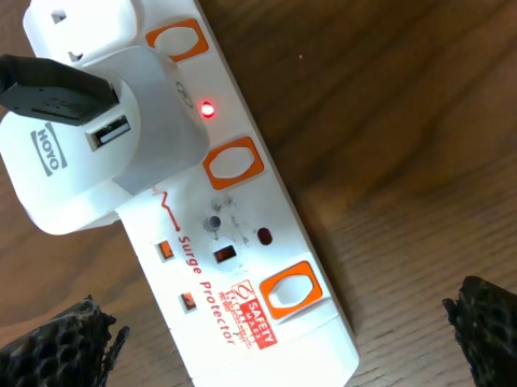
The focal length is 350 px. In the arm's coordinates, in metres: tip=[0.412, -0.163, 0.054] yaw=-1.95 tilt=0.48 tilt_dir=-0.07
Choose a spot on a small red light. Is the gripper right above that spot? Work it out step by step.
Small red light: at (208, 108)
Spot straight below the gripper: (284, 287)
Offset right in the image: about -0.031 m
Offset up in the image: about 0.069 m
Image right, in the arm's axes = (cos(yaw), sin(yaw)) = (cos(-1.95), sin(-1.95)) = (-0.370, -0.929)
Image up, in the arm's axes = (-sin(yaw), cos(yaw)) = (0.929, -0.370)
Move = offset right * image right + offset up * image up = -0.031 * (-0.370, -0.929) + 0.069 * (0.929, -0.370) = (0.076, 0.003) m
Target = tip + move = (0.412, -0.163) + (0.076, 0.003) = (0.488, -0.160) m
Distance to move = sqrt(0.076^2 + 0.003^2) = 0.076 m
Lined up (within 0.02 m)? 0.076 >= 0.02, so no
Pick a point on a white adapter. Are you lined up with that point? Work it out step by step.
White adapter: at (89, 141)
Spot straight below the gripper: (284, 287)
Offset right in the image: about -0.055 m
Offset up in the image: about 0.050 m
Image right, in the arm's axes = (cos(yaw), sin(yaw)) = (cos(-1.95), sin(-1.95)) = (-0.370, -0.929)
Image up, in the arm's axes = (-sin(yaw), cos(yaw)) = (0.929, -0.370)
Move = offset right * image right + offset up * image up = -0.055 * (-0.370, -0.929) + 0.050 * (0.929, -0.370) = (0.067, 0.033) m
Target = tip + move = (0.412, -0.163) + (0.067, 0.033) = (0.479, -0.130) m
Distance to move = sqrt(0.067^2 + 0.033^2) = 0.075 m
Lined up (within 0.02 m)? 0.075 >= 0.02, so no
